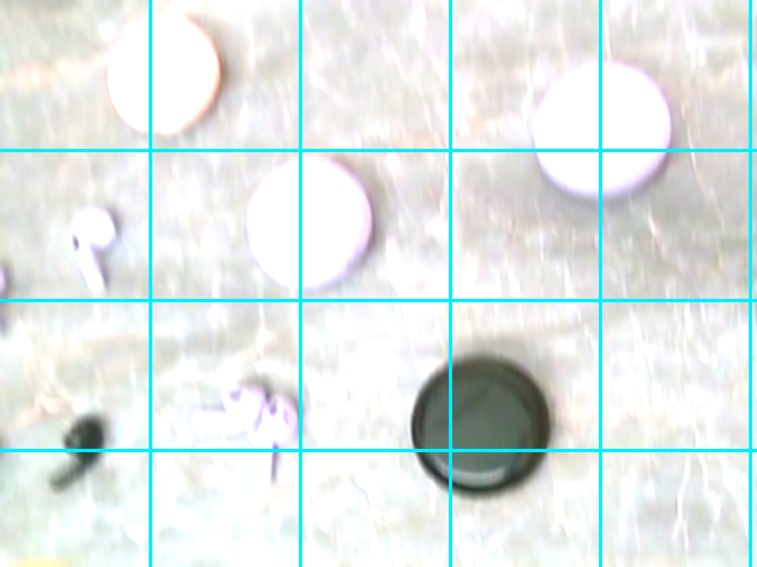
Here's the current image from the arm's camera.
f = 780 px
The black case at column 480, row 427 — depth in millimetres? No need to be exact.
Approximately 264 millimetres.
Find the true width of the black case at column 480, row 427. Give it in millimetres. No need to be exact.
Approximately 48 millimetres.
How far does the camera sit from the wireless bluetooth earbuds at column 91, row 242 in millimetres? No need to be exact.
Approximately 333 millimetres.
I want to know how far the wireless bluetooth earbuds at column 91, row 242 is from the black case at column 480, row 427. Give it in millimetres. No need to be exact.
Approximately 193 millimetres.
